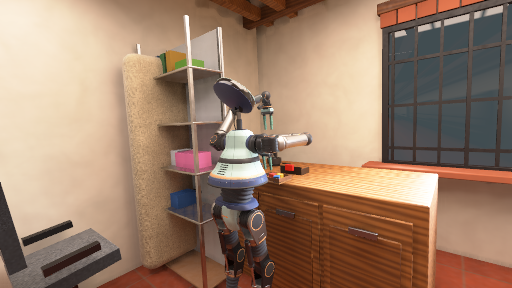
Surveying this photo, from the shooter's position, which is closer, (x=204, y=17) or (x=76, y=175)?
(x=76, y=175)

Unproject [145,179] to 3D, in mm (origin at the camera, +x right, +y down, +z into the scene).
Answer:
(-982, 316, 2057)

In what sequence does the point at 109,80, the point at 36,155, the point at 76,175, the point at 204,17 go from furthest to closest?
the point at 204,17
the point at 109,80
the point at 76,175
the point at 36,155

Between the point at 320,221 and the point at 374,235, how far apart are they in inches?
14.31

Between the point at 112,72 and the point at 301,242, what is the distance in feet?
7.138

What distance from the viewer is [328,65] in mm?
2932

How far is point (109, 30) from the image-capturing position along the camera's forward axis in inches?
82.10

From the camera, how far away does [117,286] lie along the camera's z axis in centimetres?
205.8

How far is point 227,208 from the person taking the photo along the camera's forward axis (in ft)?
4.582

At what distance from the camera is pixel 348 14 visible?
2.719 metres

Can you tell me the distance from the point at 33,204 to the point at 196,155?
1.262m

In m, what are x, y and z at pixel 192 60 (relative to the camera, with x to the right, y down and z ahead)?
(-0.523, -0.688, 1.908)

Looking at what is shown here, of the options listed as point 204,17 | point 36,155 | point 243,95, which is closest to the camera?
point 243,95

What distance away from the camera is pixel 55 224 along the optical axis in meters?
1.834

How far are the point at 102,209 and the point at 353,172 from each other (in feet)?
7.372

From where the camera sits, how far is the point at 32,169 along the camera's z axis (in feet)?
5.660

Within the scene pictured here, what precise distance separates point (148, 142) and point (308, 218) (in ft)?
4.899

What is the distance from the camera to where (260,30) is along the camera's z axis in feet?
11.673

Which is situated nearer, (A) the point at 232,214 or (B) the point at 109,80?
(A) the point at 232,214

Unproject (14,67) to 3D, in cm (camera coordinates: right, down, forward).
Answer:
(-171.3, -54.3, 164.2)

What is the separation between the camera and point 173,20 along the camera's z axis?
255.4cm

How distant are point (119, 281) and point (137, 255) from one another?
252 millimetres

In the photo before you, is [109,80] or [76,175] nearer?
[76,175]
